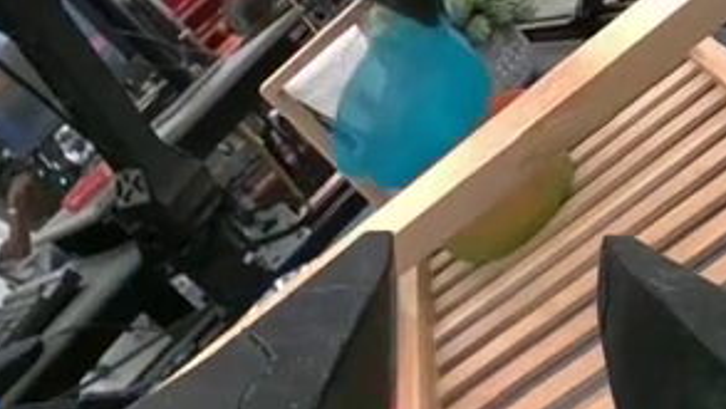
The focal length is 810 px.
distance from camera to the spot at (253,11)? ~46.7 cm
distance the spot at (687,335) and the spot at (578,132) ~9.8 cm
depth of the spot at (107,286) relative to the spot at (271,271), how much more ~38.4 cm
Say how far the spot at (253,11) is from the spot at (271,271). ~38.6 cm
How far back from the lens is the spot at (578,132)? ~16.8 cm
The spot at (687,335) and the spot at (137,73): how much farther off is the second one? ~133.6 cm
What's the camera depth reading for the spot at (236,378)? ~7.1 cm
